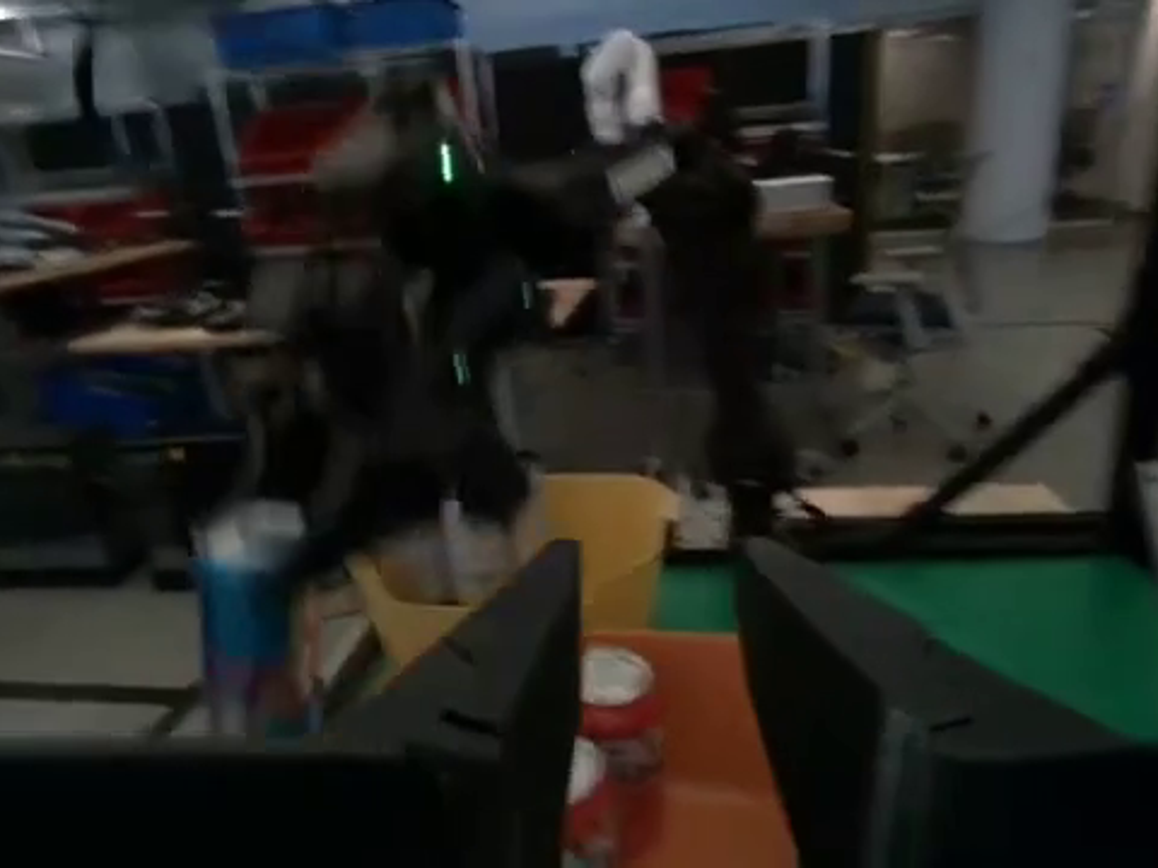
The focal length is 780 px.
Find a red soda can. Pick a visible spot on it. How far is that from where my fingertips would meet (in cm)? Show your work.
Where the fingertips would meet: pixel (652, 578), depth ≈ 11.0 cm
Red soda can: pixel (618, 702), depth ≈ 46.9 cm
Forward = object depth - fingertip depth = 46.9 - 11.0 = 35.9 cm
Right of the fingertips ≈ 1.3 cm
Down from the fingertips ≈ 13.8 cm
Straight-line distance = √(forward² + right² + down²) = √(35.9² + 1.3² + 13.8²) = 38.5 cm
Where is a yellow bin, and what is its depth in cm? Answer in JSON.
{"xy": [609, 509], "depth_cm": 79.2}
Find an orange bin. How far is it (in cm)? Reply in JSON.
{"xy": [705, 820], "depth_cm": 52.2}
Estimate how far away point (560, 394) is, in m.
3.989
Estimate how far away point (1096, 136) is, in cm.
459.9
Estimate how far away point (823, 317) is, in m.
3.307
